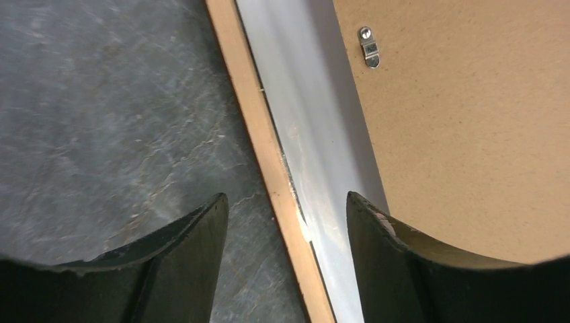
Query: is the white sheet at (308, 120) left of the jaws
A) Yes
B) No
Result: B
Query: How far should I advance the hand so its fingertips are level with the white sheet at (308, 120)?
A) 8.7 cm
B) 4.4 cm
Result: A
